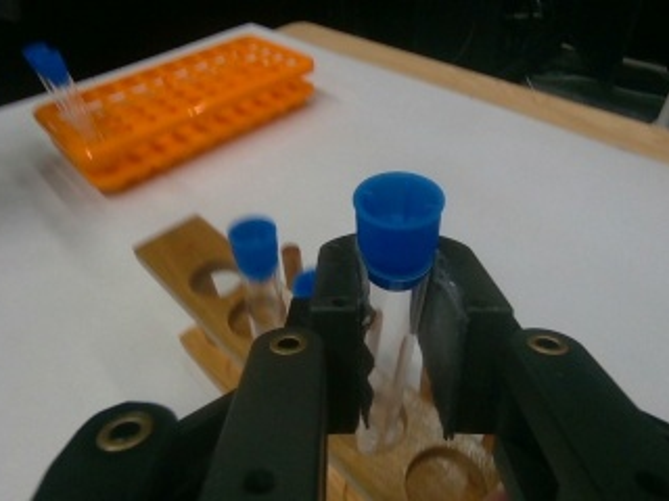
Q: If this photo were mirrored horizontally, would the blue-capped test tube at (42,57) appear to the right or left of the blue cap at (254,245)?
A: right
Q: If a detector's box slid from the blue cap at (254,245) onto the blue-capped test tube at (42,57) by mistake, did it slide right or left?
A: left
Q: If the picture were mirrored top-to-bottom, would the blue cap at (254,245) then sit nearer the top edge than the blue-capped test tube at (42,57)?
A: yes
